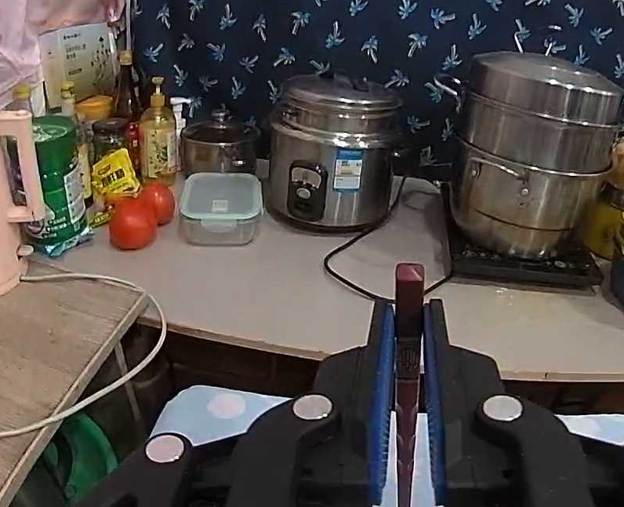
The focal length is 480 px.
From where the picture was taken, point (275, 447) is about 73 millimeters away.
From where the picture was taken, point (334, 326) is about 675 millimeters away.
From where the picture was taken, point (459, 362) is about 95 millimeters away.
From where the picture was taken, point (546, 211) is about 705 millimeters away.
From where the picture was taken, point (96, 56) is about 994 millimeters away.
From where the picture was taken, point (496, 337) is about 661 millimeters away.
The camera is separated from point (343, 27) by 971 millimeters.
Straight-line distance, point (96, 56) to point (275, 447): 1159 millimeters.
